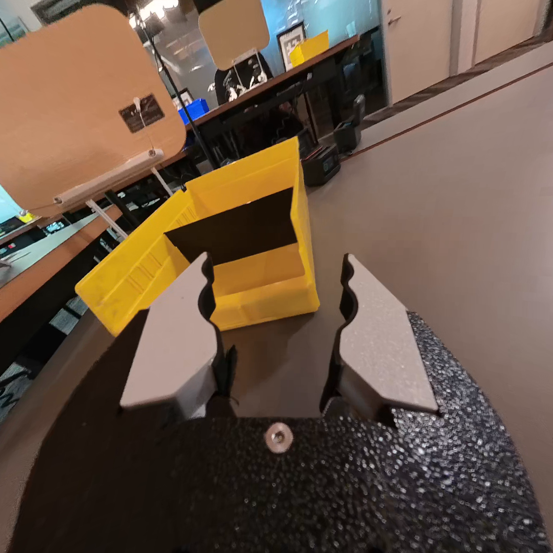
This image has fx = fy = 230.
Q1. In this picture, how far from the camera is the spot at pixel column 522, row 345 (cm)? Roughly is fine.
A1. 14

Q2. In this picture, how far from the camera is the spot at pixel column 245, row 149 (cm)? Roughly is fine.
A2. 191

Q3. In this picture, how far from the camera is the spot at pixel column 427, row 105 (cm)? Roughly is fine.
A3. 57

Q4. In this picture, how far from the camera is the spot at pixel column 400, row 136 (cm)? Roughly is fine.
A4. 49

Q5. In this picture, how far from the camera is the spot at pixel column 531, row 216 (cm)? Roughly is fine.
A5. 21

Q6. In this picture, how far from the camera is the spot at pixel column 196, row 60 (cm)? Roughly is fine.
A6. 299

